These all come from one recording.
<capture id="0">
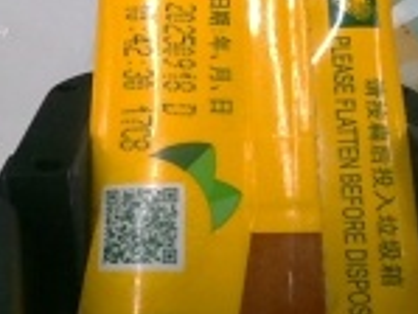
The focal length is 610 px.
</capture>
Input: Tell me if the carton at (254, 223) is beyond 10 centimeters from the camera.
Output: No
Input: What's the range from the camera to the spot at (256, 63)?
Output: 9 centimeters
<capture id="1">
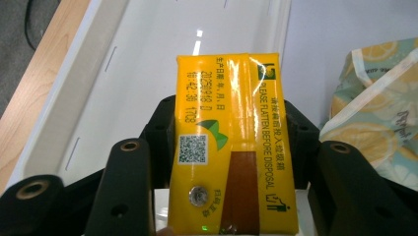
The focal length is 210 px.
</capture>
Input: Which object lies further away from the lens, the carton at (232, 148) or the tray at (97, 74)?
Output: The tray
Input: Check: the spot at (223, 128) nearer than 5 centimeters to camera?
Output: No
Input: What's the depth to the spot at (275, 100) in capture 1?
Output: 9 centimeters
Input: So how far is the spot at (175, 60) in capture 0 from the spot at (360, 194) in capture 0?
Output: 3 centimeters
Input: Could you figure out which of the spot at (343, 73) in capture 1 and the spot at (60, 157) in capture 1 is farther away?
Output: The spot at (60, 157) in capture 1
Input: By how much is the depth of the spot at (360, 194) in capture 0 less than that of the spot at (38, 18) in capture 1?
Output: 105 centimeters
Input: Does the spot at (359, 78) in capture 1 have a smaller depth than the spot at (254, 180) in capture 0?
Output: No
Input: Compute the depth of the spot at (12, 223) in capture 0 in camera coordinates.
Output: 7 centimeters
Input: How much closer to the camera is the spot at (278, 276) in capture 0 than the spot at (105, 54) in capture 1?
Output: 17 centimeters
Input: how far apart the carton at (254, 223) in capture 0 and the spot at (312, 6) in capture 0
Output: 4 centimeters
